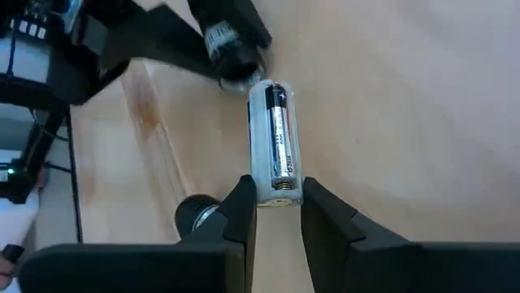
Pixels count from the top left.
**Question:** Depth estimate for the white label @ x=221, y=33, please. Measure in m. Roughly is fine.
**Answer:** About 0.14 m.

